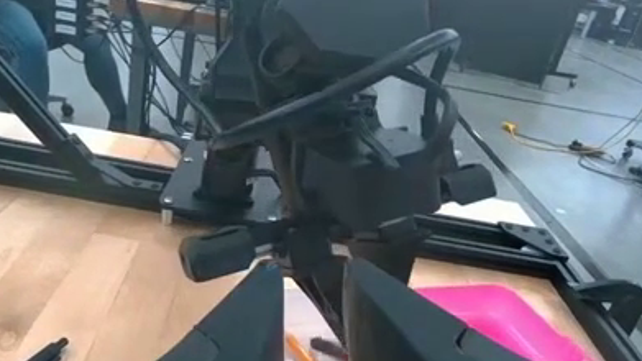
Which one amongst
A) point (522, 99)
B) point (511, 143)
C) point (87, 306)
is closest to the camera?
point (87, 306)

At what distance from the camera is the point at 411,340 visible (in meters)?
0.073

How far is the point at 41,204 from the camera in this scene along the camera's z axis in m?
0.509

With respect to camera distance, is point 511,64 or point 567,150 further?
point 511,64

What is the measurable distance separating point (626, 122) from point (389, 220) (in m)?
4.979

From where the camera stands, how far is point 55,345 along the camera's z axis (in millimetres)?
347

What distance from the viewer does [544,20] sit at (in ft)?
16.993

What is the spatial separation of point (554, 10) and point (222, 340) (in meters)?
5.729

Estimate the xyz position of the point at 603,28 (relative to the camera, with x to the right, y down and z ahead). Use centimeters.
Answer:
(256.9, -138.6, 518.7)

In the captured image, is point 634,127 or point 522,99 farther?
point 522,99

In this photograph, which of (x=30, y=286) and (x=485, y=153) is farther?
(x=485, y=153)

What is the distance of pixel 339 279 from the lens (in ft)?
0.967

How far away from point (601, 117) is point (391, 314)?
5.188 metres

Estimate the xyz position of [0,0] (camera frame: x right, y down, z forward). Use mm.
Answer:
(-998, -562, 1578)

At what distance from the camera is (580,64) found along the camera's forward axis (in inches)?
210.88

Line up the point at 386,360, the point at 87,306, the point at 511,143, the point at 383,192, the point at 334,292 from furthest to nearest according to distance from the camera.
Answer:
the point at 511,143 > the point at 87,306 > the point at 334,292 > the point at 383,192 > the point at 386,360

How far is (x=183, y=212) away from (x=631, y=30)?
5568 mm

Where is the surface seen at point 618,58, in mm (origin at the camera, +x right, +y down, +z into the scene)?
(2663, -1098, 5112)

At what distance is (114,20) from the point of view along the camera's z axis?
1715 millimetres

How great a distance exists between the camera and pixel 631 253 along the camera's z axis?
2804 millimetres

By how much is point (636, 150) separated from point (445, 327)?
4474 mm

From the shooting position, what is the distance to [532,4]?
5133mm

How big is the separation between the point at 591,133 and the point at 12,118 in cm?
432.3
